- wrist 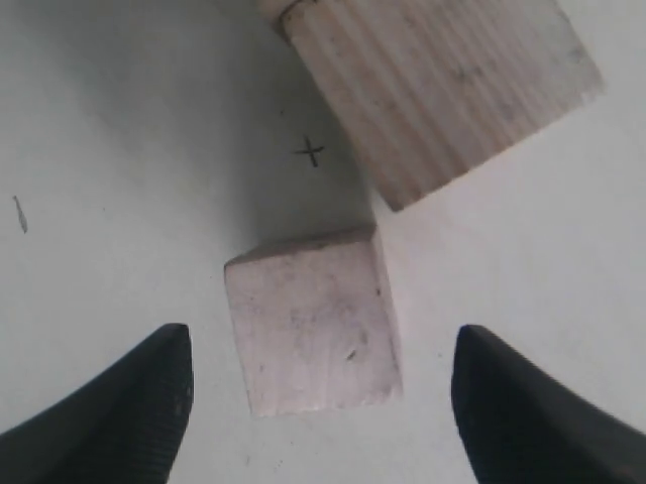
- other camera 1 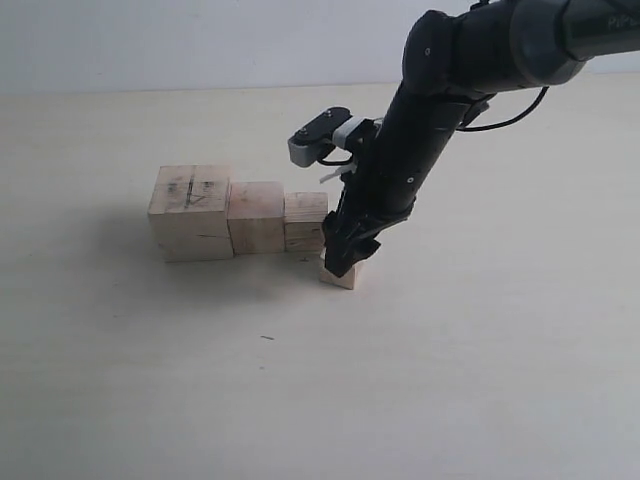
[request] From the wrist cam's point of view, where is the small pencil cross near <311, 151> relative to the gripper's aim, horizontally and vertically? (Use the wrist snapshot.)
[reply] 0.002 m left, 0.038 m up
